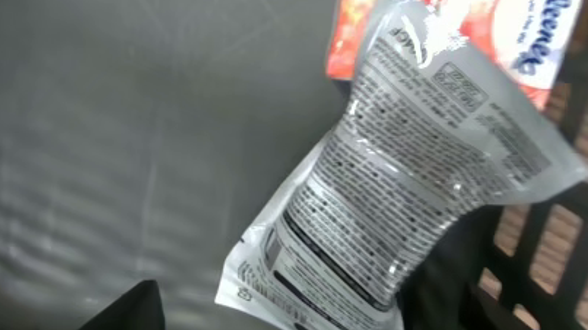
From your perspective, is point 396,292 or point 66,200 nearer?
point 396,292

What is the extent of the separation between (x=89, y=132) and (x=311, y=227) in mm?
95

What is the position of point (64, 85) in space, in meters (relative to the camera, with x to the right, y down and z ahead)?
(-0.087, -0.030, 0.179)

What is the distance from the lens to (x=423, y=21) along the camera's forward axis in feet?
0.444

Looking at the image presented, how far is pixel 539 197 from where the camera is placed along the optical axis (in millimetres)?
138

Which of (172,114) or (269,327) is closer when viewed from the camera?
(172,114)

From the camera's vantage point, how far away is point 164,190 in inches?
7.56

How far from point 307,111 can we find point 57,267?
12.3 centimetres

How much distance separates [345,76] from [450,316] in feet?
0.353

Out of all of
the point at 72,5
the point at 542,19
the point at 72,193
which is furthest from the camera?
the point at 72,193

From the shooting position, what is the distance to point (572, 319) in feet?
0.443

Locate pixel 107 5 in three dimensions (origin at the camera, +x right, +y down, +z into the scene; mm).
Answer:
(-68, -58, 170)

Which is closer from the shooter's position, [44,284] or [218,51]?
[218,51]

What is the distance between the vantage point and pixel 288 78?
0.582 feet

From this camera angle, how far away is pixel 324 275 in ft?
0.520

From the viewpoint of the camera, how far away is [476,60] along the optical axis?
134mm

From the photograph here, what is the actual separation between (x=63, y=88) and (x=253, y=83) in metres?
0.072

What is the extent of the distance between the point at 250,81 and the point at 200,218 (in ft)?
0.197

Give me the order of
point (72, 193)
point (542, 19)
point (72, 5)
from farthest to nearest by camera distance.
point (72, 193) → point (72, 5) → point (542, 19)

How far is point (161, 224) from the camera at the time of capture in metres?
0.196

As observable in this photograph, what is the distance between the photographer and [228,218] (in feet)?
0.642

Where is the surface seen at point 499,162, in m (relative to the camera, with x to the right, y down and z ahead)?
(0.060, -0.001, 0.136)

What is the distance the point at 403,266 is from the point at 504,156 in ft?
0.144
